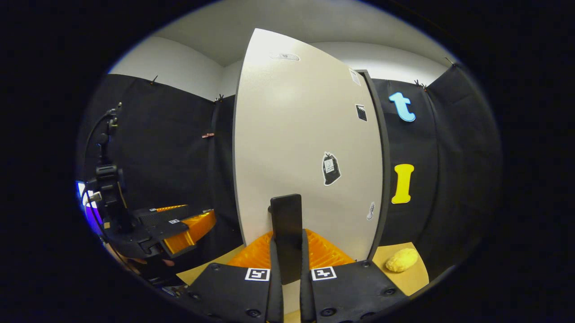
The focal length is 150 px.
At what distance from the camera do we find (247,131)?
5.11 inches

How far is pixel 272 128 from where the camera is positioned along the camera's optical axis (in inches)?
5.67

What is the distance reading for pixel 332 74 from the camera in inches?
8.29

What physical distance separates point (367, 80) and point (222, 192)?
108.2 centimetres

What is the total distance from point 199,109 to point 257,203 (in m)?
1.22

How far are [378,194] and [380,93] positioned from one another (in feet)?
2.93

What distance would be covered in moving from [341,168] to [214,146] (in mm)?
998

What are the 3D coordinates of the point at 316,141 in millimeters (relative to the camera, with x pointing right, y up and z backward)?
(34, 32, -173)

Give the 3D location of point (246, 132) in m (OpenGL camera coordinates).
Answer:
(-0.039, 0.035, -0.129)

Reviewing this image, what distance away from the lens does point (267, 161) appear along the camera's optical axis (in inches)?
5.50

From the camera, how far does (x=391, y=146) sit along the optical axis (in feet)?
2.46

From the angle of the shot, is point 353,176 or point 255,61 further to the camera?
point 353,176

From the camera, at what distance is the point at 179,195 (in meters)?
0.82

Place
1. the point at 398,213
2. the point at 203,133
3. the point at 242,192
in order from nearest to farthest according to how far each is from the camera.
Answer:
the point at 242,192
the point at 398,213
the point at 203,133

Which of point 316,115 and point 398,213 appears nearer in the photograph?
point 316,115

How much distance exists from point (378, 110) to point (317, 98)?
0.24 m

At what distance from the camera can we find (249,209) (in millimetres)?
125

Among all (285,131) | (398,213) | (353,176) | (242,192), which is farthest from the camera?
(398,213)

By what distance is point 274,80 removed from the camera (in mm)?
146

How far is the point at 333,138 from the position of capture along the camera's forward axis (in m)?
0.19

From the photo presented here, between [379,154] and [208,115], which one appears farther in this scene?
[208,115]

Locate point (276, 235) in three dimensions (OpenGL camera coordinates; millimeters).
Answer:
(-10, -70, -112)

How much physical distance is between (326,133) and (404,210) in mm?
1026
